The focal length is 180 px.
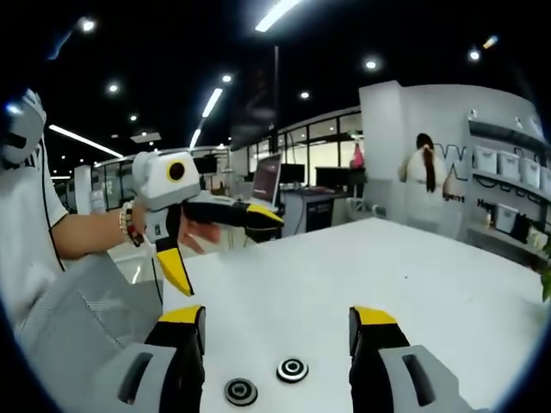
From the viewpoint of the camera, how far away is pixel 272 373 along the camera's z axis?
19.1 cm

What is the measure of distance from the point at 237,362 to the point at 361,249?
0.564 m

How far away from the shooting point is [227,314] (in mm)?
318

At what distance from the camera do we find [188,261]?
0.524m

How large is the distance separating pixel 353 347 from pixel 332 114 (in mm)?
3827

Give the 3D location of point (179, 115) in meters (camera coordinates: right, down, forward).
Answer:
(-2.132, -2.240, 3.081)

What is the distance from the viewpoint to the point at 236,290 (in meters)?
0.401

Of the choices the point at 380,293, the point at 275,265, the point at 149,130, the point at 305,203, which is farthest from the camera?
the point at 149,130

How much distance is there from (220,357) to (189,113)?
4.185 m

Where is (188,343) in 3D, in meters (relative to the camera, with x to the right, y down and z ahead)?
(-0.057, 0.080, 0.085)

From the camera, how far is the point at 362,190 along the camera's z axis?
2281 mm

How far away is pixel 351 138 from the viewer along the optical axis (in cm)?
297.8

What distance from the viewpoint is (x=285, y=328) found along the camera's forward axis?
28.7cm

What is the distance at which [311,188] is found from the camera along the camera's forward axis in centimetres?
272.1

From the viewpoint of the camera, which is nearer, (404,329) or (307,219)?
(404,329)

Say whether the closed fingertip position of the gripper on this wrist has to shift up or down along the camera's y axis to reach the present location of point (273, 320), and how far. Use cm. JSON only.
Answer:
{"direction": "down", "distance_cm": 13.2}

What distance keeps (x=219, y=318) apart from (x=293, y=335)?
0.143 meters

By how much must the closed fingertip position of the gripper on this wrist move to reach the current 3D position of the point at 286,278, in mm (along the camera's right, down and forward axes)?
(18, 93, 329)

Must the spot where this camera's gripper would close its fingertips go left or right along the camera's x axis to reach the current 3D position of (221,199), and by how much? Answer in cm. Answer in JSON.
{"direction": "left", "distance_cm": 7.7}

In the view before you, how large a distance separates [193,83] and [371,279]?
3262mm

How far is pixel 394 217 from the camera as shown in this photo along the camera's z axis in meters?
1.901

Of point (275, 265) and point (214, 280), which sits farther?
point (275, 265)

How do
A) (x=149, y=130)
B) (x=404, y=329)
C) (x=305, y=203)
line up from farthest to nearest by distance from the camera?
(x=149, y=130), (x=305, y=203), (x=404, y=329)

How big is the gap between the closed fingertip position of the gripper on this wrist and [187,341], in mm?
75

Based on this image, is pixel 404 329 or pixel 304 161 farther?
pixel 304 161

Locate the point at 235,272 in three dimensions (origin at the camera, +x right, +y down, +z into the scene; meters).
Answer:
(-0.117, 0.150, 0.483)

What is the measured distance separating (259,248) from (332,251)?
0.260 meters
